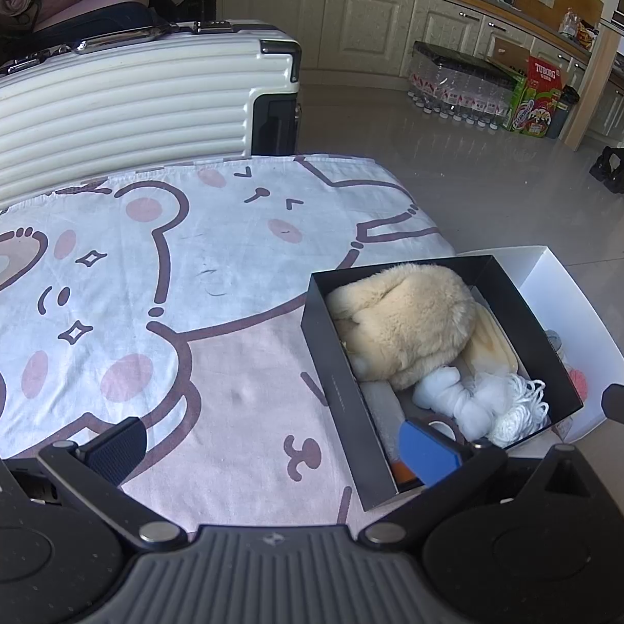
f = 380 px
What 3D move in camera directions (left/right, up/down, forward/back) takes the black box @ <365, 456> to the position of the beige plush toy @ <402, 321>? Measure in centimeters. Answer: 3.4 to the right, 9.0 up, 3.0 forward
If someone slid the white ribbed suitcase @ <152, 97> over to the beige plush toy, would it travel up or down in the frame? Answer: down
Does the beige plush toy span more than 16 cm in width? Write 1 for yes and 0 for no. Answer: 0
To put the black box @ <365, 456> where the white ribbed suitcase @ <152, 97> is, should it go right or left in the photo? Answer: left
Picture-wise, does getting the bear-print cloth @ <152, 296> to the black box @ <365, 456> require moving it down or up? Answer: down
Is the bear-print cloth @ <152, 296> to the left or right of the black box @ <365, 456> in the image? Answer: left
quick depth q: does the beige plush toy need to go farther from the cam or closer to the cam to get to the white ribbed suitcase @ <152, 97>? Answer: farther
The black box @ <365, 456> is fixed in place. Closer to the camera or farther from it: which way does the bear-print cloth @ <152, 296> have to go to reach it? Answer: closer
